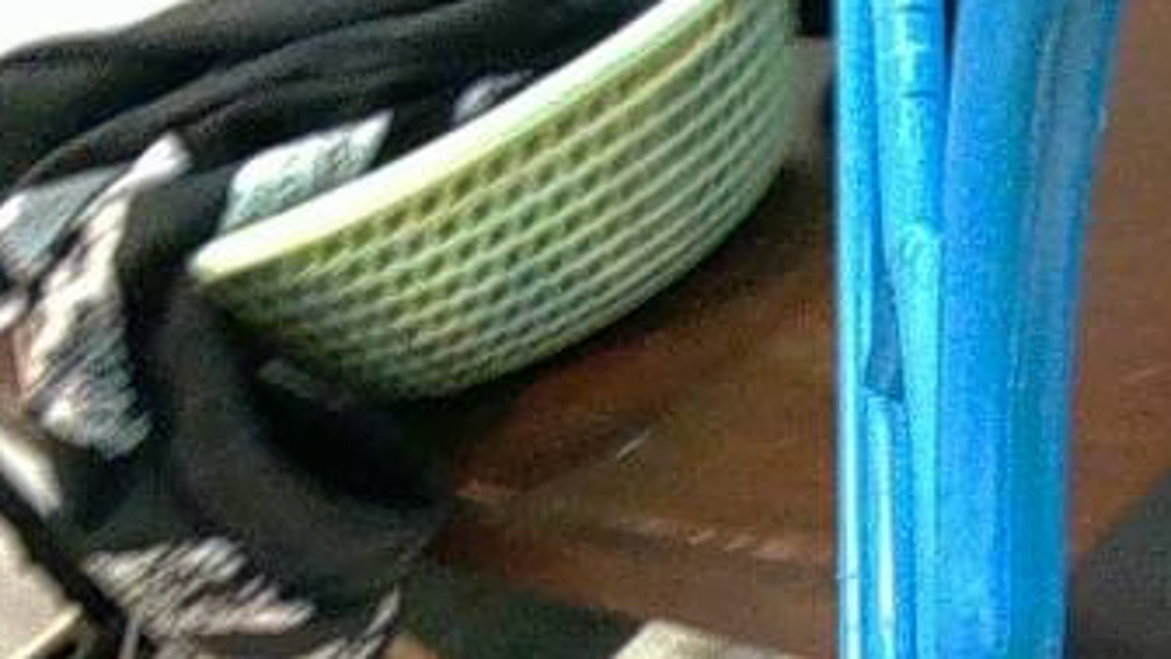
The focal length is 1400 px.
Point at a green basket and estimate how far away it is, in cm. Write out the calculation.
Pixel: (458, 263)
Edge pixels: (293, 355), (792, 41)
Size in pixels = sqrt((792 - 293)^2 + (355 - 41)^2) = 590 px
Physical size: about 17.3 cm
Depth = focal length * physical size / size in pixels = 1400 * 17.3 / 590 = 41.1 cm
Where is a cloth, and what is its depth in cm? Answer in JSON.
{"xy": [165, 141], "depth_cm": 40.4}
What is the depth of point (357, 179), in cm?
38.4
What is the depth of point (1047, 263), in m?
0.06
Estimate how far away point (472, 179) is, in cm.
37.1
